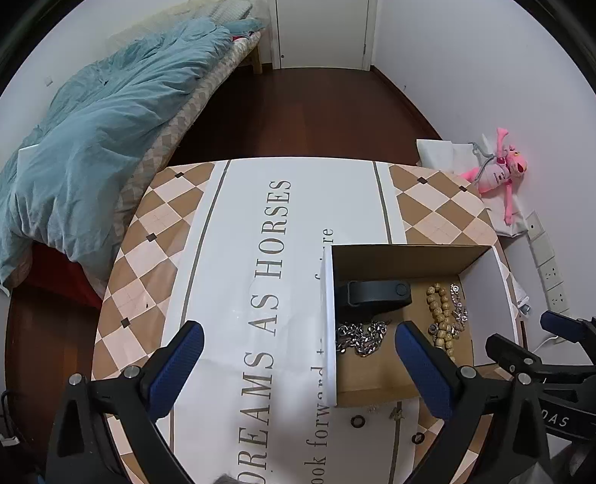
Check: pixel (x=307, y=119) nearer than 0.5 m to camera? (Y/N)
N.

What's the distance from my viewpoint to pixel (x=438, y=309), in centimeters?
20.6 cm.

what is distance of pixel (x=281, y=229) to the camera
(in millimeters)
276 mm.

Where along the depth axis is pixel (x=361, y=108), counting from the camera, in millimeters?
1306 mm.

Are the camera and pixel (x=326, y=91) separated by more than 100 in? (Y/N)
N.

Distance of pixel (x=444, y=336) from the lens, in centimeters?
18.9 cm.

